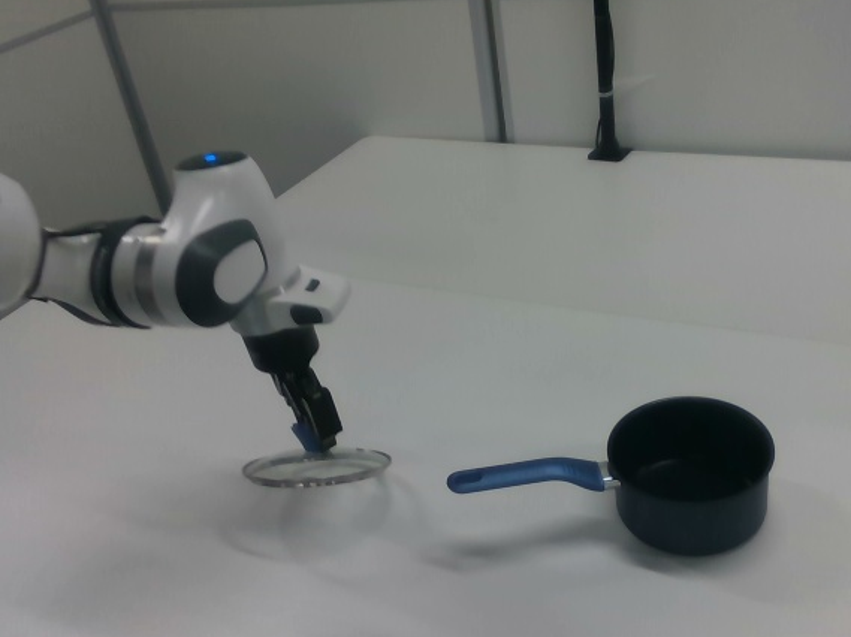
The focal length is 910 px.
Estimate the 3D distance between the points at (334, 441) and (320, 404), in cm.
7.6
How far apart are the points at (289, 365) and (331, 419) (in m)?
0.08
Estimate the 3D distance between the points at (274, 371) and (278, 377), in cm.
4.9
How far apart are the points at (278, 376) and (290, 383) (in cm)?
2.8
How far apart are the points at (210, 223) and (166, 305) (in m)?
0.08
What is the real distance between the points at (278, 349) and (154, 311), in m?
0.16
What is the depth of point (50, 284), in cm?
79.2
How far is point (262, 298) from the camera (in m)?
0.91
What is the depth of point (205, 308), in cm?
81.0
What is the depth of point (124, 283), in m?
0.81
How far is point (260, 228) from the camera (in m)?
0.88
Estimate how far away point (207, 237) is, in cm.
81.1
